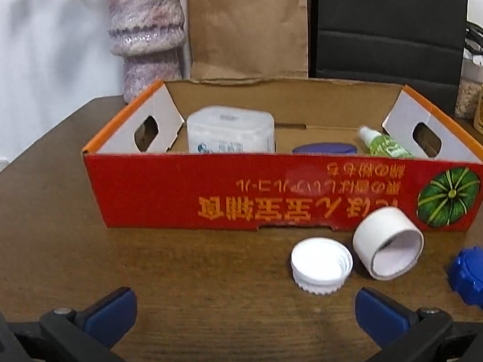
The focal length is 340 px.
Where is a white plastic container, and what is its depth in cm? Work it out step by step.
Position in the image: (215, 127)
Endpoints: (187, 129), (273, 129)
Apparent size = 273 − 187 = 86 px
True size ≈ 6.5 cm
Depth = focal length × true size ÷ apparent size = 340 × 6.5 ÷ 86 = 25.7 cm
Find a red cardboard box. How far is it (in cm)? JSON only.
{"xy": [146, 178], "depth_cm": 24.9}
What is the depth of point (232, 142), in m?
0.242
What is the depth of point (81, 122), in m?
0.521
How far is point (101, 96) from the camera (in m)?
0.676
